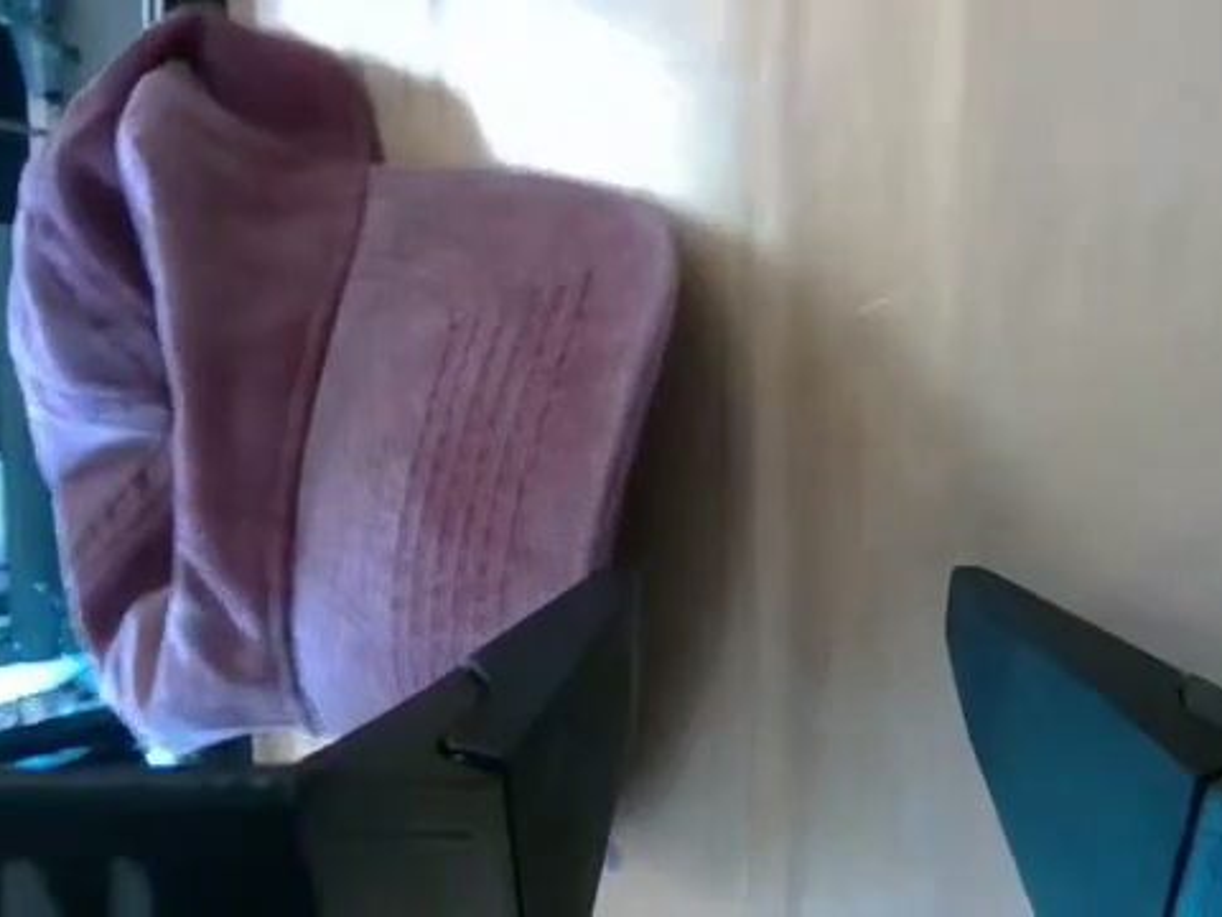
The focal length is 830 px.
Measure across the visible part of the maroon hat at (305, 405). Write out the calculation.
Actual size ≈ 15.5 cm
Opposite edges: (216, 743), (377, 137)
Apparent size = sqrt((377 - 216)^2 + (743 - 137)^2) = 627 px
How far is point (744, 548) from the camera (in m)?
0.15
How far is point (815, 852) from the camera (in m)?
0.14
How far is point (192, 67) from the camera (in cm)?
17.9
